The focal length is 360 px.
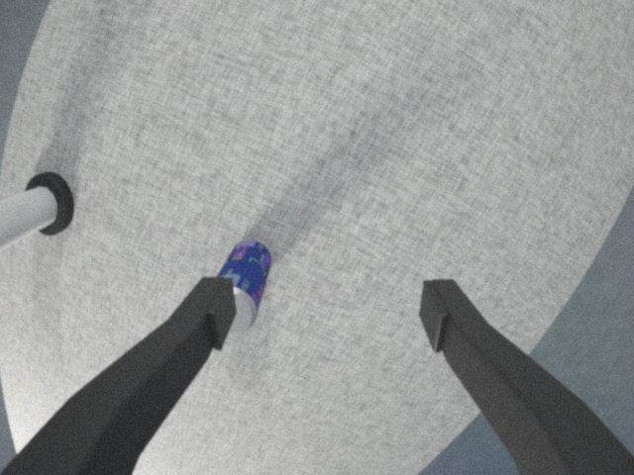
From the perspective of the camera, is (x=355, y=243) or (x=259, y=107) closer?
(x=259, y=107)

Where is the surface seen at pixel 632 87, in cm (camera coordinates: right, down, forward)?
(47.4, -22.9, 36.2)

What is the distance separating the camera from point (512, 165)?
409 mm

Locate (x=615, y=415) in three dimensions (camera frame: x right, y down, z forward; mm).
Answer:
(1819, 1102, 1478)

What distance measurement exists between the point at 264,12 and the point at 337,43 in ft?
0.303

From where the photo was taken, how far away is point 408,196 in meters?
0.423

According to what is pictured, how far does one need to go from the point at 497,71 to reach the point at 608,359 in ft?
5.754

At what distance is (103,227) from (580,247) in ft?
2.269

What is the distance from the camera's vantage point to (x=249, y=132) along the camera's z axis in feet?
1.308

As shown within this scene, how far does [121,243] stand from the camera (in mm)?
443

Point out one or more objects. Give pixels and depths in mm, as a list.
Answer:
- can (247, 281): 339 mm

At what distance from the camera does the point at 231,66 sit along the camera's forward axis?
37.3 cm

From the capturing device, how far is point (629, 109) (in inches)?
14.72

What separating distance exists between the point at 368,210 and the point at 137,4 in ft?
1.285

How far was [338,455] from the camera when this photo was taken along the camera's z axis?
0.578m

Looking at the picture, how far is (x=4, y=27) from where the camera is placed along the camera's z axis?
2.716ft

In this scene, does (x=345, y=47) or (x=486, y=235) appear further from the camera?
(x=486, y=235)
